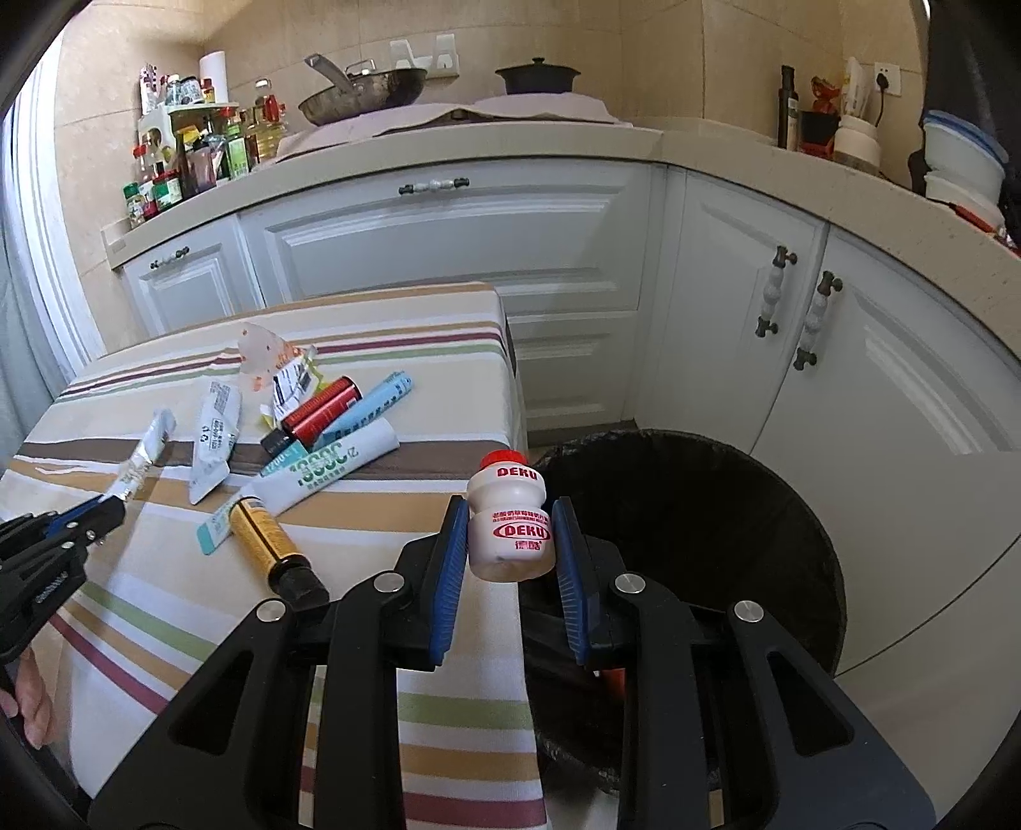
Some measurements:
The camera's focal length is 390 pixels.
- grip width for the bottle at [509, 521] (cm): 2.3
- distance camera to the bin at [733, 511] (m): 0.297
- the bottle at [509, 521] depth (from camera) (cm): 10.5
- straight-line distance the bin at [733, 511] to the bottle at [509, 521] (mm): 279
